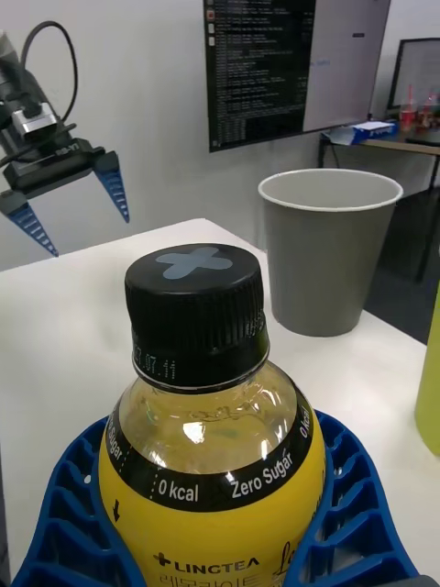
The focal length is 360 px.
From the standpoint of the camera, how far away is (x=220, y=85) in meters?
1.46

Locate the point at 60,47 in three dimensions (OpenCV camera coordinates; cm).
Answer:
(-61.3, -98.3, 140.3)

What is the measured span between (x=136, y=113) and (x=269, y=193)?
135.3cm

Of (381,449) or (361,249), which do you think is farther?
(361,249)

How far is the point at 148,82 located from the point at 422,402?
1733mm

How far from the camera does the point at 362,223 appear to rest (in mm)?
468

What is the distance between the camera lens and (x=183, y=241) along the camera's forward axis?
953mm

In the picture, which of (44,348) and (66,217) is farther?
(66,217)

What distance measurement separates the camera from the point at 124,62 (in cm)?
154.6

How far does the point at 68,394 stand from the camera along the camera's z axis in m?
0.52

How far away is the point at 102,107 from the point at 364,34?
1.34 metres

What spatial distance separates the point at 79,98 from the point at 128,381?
144.5 centimetres

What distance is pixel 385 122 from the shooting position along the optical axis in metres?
2.11

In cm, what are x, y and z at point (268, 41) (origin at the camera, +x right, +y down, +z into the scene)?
(21.5, -106.5, 148.9)

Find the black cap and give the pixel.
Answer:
(196, 306)

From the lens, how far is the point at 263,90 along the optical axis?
62.23 inches

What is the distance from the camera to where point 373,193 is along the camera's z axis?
0.58 m

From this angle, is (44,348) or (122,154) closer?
(44,348)
